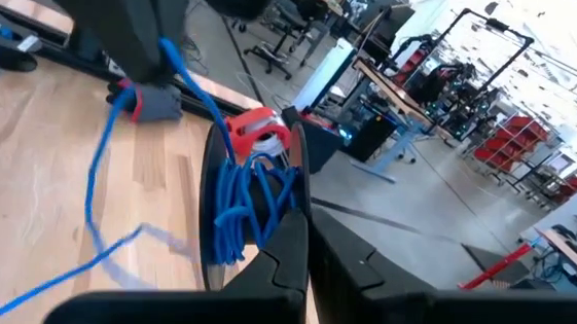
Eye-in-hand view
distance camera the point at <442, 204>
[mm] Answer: roughly 3932 mm
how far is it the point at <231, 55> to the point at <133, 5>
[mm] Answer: roughly 3747 mm
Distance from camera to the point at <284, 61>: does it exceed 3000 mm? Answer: yes
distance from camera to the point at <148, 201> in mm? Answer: roughly 394 mm
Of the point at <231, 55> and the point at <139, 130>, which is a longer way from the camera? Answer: the point at <231, 55>
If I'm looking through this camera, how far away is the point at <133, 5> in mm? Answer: roughly 97 mm
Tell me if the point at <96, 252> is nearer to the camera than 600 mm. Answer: yes
